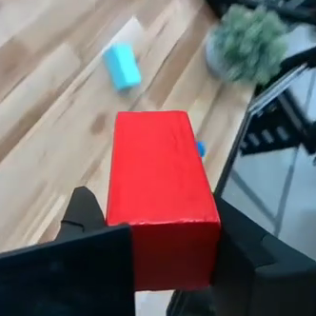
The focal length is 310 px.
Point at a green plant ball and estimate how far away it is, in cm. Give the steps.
Position in the image: (246, 41)
Opposite edges: (214, 40), (286, 50)
Apparent span = √((286 - 214)² + (50 - 40)²) = 73 px
Real span ≈ 13.2 cm
Distance = focal length × real span / apparent span = 310 × 13.2 / 73 = 56.1 cm
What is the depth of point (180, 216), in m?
0.079
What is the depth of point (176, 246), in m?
0.081
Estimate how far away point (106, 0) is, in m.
0.483
